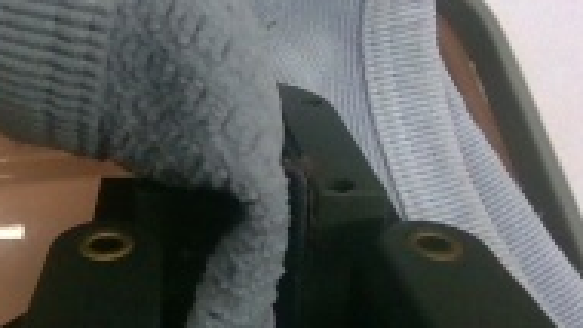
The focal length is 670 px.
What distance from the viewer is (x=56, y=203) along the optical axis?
8.78 inches

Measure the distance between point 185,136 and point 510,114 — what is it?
0.434ft

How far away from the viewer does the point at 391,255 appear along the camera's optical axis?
7.5 cm

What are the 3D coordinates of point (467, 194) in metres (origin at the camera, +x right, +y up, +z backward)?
(0.034, -0.006, -0.142)

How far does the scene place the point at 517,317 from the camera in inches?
2.66

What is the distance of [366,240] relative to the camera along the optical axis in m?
0.082

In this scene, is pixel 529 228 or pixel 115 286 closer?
pixel 115 286

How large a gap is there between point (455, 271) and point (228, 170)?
2.7 cm

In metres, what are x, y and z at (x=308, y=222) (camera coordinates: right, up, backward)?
(0.002, -0.007, -0.083)

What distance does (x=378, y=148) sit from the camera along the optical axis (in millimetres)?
140

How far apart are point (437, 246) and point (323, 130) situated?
2.8cm

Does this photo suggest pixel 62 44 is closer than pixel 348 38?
Yes

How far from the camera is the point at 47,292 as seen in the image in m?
0.065

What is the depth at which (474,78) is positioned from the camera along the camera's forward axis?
199mm

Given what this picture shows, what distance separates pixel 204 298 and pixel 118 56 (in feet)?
0.102

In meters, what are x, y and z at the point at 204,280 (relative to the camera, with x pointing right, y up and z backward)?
(-0.011, -0.014, -0.083)

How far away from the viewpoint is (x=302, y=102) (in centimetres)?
11.3

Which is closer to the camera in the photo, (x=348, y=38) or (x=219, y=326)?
(x=219, y=326)

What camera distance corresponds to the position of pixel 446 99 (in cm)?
14.9

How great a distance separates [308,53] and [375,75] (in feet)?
0.048

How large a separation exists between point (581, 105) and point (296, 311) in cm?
26.2
